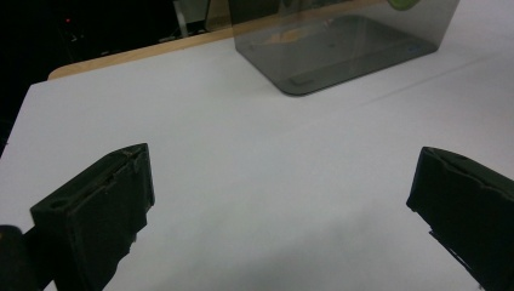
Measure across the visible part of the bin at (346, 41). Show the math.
Actual size ≈ 25.4 cm
Opposite edges: (235, 47), (438, 47)
Size in the image = 438 − 235 = 203 px
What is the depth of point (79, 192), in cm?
6.2
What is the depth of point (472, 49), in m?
0.326
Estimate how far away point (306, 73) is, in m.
0.260
